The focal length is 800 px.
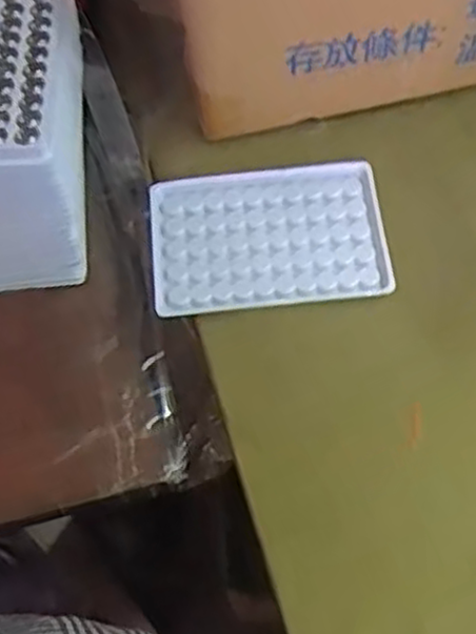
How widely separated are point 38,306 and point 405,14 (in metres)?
0.272

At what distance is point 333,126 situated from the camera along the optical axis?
0.509 meters

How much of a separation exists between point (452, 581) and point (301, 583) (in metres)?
0.069

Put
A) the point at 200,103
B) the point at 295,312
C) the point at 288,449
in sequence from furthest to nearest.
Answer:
the point at 200,103 > the point at 295,312 > the point at 288,449

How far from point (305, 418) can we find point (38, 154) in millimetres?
187

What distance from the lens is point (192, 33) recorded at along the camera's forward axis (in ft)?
1.476

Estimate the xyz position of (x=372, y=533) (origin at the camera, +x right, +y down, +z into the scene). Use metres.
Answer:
(0.064, 0.104, 0.372)

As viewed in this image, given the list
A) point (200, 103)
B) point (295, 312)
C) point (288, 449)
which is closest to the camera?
point (288, 449)

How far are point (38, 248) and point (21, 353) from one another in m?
0.065

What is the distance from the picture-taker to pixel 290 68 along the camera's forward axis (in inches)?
18.52

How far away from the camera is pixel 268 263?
45.6cm

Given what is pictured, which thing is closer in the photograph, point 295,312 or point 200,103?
point 295,312

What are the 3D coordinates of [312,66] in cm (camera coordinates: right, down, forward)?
(4.2, -13.8, 47.3)

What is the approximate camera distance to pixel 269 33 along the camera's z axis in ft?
1.488

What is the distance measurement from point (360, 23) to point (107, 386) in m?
0.244

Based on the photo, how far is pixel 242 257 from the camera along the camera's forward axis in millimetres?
460

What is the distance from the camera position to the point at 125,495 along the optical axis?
1.446ft

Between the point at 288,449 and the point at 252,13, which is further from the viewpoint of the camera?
the point at 252,13

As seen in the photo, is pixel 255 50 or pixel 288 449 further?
pixel 255 50

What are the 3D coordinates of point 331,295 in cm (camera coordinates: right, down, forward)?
(5.1, -1.0, 44.0)

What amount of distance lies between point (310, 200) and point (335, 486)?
0.175 metres

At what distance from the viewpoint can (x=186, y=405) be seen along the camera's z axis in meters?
0.461

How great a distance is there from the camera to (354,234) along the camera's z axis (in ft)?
1.516
